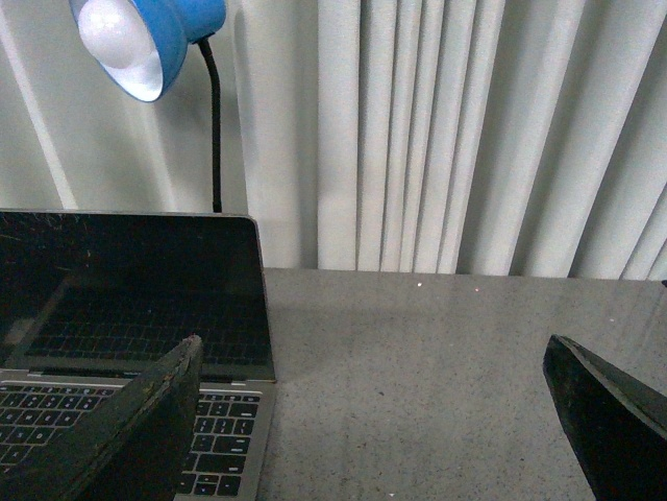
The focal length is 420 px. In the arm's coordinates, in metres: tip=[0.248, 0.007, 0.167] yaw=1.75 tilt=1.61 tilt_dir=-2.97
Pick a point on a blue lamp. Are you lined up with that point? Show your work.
Blue lamp: pixel (147, 36)
Where the gripper would land, going straight down: below the image
Error right in the image: about -0.166 m
Error up in the image: about 0.318 m
Image right, in the arm's axes = (cos(yaw), sin(yaw)) = (cos(1.75), sin(1.75)) = (-0.178, 0.984)
Image up, in the arm's axes = (-sin(yaw), cos(yaw)) = (-0.984, -0.178)
Move = error right * image right + error up * image up = -0.166 * (-0.178, 0.984) + 0.318 * (-0.984, -0.178) = (-0.283, -0.220) m
New position = tip + move = (0.248, 0.007) + (-0.283, -0.220) = (-0.035, -0.213) m
Length of the move = sqrt((-0.283)^2 + (-0.220)^2) = 0.358 m
Lined up (within 0.02 m)? 0.358 >= 0.02, so no
